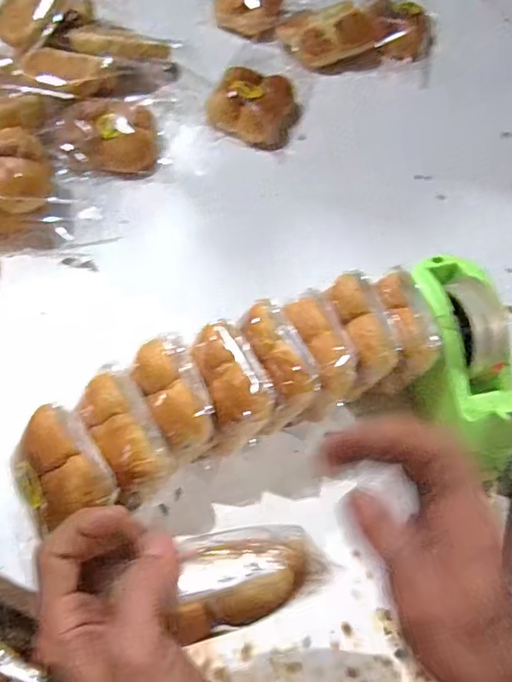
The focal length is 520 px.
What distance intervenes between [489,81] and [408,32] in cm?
16.5

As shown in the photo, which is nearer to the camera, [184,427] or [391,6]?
[184,427]

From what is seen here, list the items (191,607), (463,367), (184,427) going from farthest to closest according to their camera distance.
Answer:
1. (463,367)
2. (184,427)
3. (191,607)

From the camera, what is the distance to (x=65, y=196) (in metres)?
0.647

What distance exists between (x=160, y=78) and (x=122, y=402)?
0.546 m

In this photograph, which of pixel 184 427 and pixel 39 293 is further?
pixel 39 293

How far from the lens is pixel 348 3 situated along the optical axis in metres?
0.836

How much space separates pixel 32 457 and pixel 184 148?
47.6 centimetres

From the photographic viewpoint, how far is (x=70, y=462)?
403 millimetres

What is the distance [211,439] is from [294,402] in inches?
3.09

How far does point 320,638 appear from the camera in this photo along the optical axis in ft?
1.440

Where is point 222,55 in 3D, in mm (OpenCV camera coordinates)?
(-50, -425, 806)

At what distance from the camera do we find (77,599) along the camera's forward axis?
245 millimetres

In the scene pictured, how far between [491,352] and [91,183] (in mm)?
502

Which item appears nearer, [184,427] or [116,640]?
[116,640]

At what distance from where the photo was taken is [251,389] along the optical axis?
0.428 metres

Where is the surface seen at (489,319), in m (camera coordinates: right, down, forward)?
(0.200, -0.018, 0.453)

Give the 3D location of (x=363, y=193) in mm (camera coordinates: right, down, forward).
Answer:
(146, -201, 730)

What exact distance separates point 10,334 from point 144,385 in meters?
0.198

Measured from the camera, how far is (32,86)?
0.691 metres

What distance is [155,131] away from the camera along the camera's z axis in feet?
2.391

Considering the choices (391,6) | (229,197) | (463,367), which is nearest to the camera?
(463,367)

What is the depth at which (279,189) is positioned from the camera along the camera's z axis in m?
0.710
